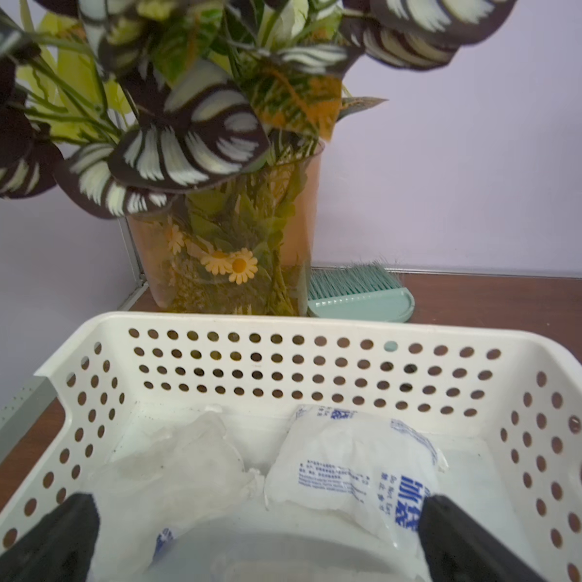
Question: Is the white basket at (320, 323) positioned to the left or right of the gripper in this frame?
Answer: Right.

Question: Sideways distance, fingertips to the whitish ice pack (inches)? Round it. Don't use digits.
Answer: Two inches to the right.

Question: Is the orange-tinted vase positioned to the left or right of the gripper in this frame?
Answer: Right.

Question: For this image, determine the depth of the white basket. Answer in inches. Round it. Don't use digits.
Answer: Nine inches.

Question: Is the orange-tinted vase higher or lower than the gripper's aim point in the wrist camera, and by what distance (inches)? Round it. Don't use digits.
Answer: One inch up.

